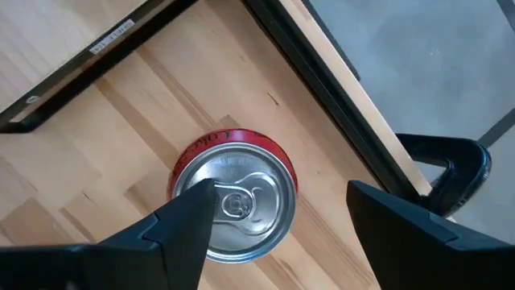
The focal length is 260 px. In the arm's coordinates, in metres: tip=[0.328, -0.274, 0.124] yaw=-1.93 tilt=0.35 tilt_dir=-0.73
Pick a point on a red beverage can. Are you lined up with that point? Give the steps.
Red beverage can: at (233, 205)
Where the gripper would land: (284, 187)
Error right in the image: about -0.023 m
Error up in the image: about -0.008 m
Image right, in the arm's axes = (cos(yaw), sin(yaw)) = (cos(-1.93), sin(-1.93)) = (-0.352, -0.936)
Image up, in the arm's axes = (-sin(yaw), cos(yaw)) = (0.936, -0.352)
Move = error right * image right + error up * image up = -0.023 * (-0.352, -0.936) + (-0.008) * (0.936, -0.352) = (0.001, 0.024) m
Goal = tip + move = (0.328, -0.274) + (0.001, 0.024) = (0.329, -0.250) m
Distance to move = sqrt(0.001^2 + 0.024^2) = 0.024 m
Lined up (within 0.02 m)? 0.024 >= 0.02, so no
